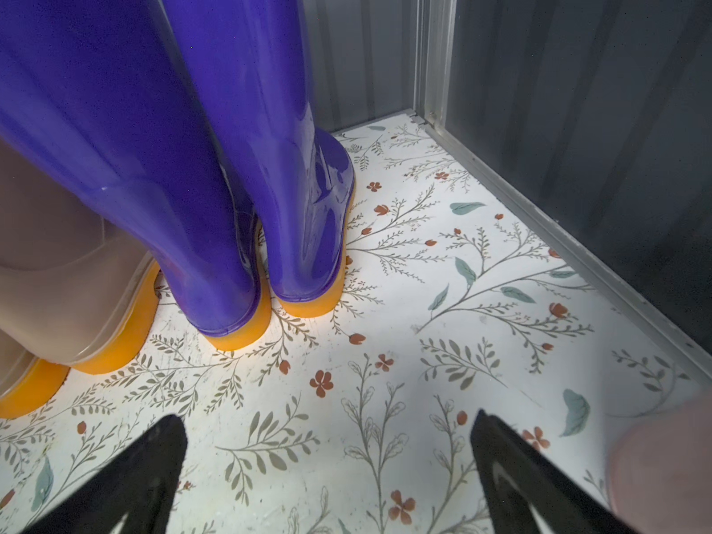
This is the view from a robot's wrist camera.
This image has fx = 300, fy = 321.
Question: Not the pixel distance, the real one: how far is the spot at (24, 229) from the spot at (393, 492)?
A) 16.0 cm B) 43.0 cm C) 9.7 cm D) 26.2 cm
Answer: D

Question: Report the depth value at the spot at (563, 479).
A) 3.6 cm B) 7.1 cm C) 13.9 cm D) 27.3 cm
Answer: B

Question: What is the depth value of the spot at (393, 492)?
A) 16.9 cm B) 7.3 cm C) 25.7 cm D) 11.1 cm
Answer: A

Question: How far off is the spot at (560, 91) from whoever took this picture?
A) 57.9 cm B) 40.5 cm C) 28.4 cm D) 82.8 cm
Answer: C

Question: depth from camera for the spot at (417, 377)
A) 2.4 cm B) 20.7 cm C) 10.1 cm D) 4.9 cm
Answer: B

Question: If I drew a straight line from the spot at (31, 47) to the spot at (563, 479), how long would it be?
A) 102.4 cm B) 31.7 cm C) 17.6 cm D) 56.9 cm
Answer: C

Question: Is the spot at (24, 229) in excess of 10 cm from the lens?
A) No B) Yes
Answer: B

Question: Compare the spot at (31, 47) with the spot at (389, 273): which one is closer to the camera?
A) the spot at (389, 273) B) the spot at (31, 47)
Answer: B

